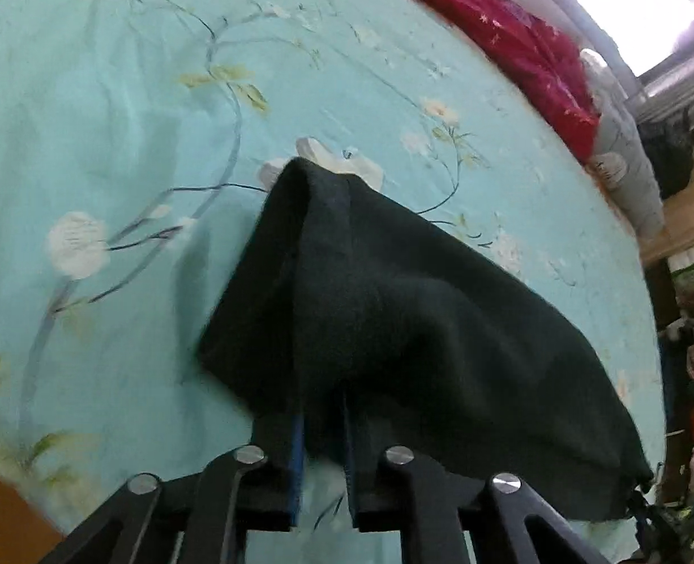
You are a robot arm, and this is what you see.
In this image, is the point at (64,255) over 0.3 m away from the camera? No.
How far off is the bed located at (73,144) from whoever took this picture? It may not be in the frame, in which case answer "absent". 0.135 m.
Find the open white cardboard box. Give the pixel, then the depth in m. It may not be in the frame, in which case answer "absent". absent
